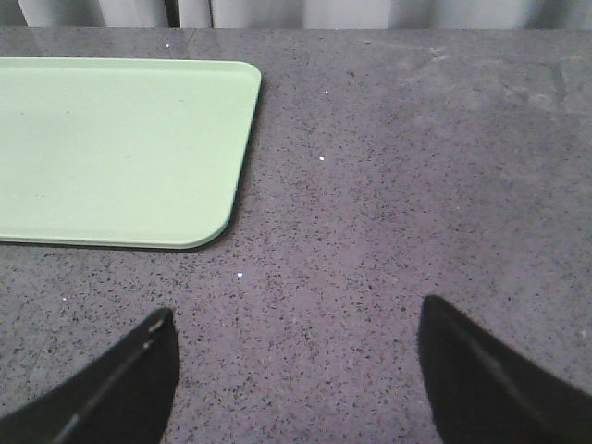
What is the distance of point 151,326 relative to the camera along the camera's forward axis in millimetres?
101

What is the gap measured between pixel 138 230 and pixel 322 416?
198 mm

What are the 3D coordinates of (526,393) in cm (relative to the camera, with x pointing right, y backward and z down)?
(3.6, -7.2, 2.8)

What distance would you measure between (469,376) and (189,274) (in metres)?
0.27

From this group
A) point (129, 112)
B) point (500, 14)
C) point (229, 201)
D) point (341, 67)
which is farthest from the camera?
point (500, 14)

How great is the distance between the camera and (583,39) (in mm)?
554

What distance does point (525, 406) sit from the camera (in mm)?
68

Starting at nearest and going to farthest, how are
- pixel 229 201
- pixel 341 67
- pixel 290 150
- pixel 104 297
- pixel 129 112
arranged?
1. pixel 104 297
2. pixel 229 201
3. pixel 290 150
4. pixel 129 112
5. pixel 341 67

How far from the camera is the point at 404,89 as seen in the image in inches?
19.33

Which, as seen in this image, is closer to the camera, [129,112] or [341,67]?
[129,112]

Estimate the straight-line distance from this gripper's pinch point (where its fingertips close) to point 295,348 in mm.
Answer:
183

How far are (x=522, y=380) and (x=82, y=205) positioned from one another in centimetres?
37.2

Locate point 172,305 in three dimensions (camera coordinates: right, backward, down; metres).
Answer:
(-0.083, -0.314, 0.065)

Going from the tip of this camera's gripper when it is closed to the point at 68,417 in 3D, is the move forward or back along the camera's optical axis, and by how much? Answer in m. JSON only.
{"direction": "back", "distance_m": 0.048}

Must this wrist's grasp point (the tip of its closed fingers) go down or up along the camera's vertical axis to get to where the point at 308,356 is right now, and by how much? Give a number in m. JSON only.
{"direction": "down", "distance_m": 0.059}

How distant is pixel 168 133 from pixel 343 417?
0.30m

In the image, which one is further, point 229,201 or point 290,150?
point 290,150

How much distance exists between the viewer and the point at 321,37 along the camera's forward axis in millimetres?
575

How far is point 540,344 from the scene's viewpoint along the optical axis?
0.29 metres

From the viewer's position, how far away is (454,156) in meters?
0.41

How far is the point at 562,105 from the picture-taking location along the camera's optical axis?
461mm

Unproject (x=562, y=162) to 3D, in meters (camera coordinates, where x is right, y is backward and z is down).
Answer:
(0.237, -0.404, -0.043)

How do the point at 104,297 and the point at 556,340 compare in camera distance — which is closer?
the point at 556,340

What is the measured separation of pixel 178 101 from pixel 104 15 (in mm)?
238

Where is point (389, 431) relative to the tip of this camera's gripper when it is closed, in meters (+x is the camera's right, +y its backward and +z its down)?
(0.051, -0.140, 0.091)

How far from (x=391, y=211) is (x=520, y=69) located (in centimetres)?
27.2

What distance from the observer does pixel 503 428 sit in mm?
73
